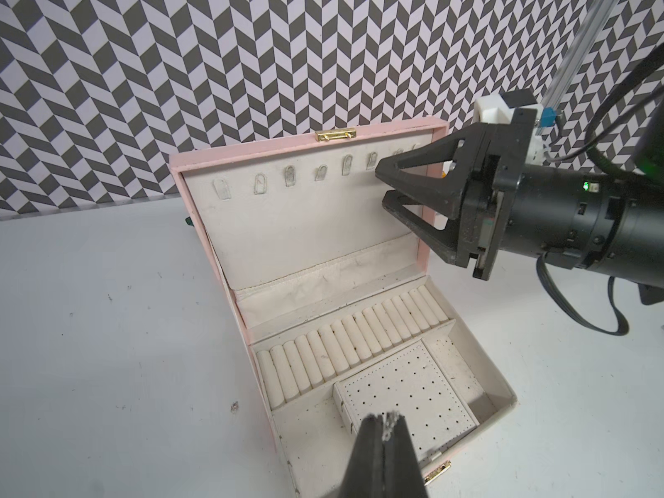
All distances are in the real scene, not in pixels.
Prompt: So how far is the point at (89, 240) from the point at (235, 251)? Answer in a sentence.
Response: I'd say 35.1 centimetres.

Prompt: How far does the camera sit from the point at (89, 240)? Tell me briefly.
Response: 47.1 centimetres, roughly.

Prompt: How distant is the point at (532, 433) from the point at (618, 56)? Tell me briefly.
Response: Around 74.9 centimetres, point to point.

Prompt: How distant is the point at (361, 42) from the point at (352, 174)? Tell me briefly.
Response: Looks like 34.9 centimetres.

Prompt: What's the camera depth reading for the point at (361, 42)? Answer in a sentence.
Response: It's roughly 49.0 centimetres from the lens.

Prompt: Estimate how far from the lens the point at (618, 56) is. Answer in a sentence.
Response: The point at (618, 56) sits about 55.4 centimetres away.

Prompt: Is the point at (532, 433) less than 20 centimetres from the camera?
Response: no

